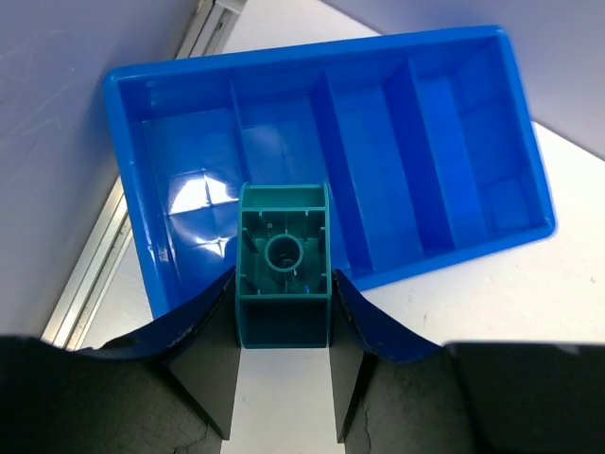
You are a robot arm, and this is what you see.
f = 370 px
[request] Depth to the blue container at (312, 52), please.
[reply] 289 mm
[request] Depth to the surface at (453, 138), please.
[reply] 403 mm
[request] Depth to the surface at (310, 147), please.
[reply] 365 mm
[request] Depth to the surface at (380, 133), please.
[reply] 384 mm
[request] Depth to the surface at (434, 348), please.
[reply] 69 mm
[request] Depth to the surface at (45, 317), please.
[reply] 311 mm
